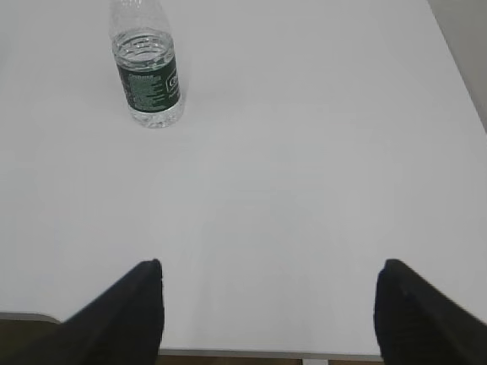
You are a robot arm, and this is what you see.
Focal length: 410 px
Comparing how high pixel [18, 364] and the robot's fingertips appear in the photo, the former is lower.
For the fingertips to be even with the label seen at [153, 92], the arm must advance 34cm.
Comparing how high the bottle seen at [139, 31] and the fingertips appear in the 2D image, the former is higher.
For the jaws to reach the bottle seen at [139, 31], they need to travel 12cm left, 4cm up and 32cm forward.
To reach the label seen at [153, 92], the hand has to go left.
